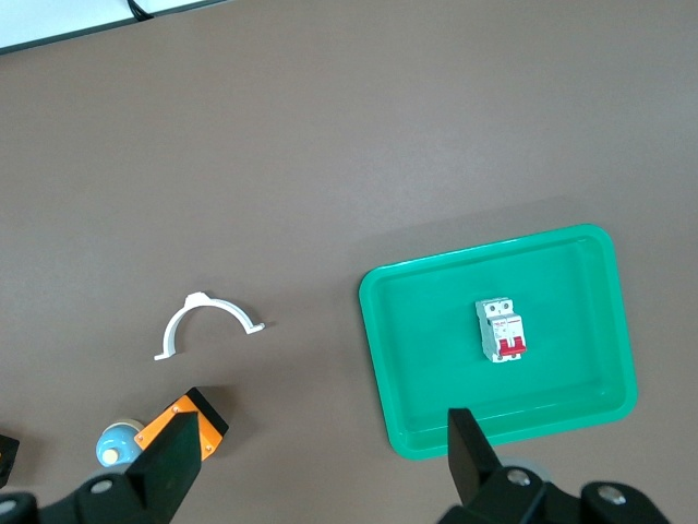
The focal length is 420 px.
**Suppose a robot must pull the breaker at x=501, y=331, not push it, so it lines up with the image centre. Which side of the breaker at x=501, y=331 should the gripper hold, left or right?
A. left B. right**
A

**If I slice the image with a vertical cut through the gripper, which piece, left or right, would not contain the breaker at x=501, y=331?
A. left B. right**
A

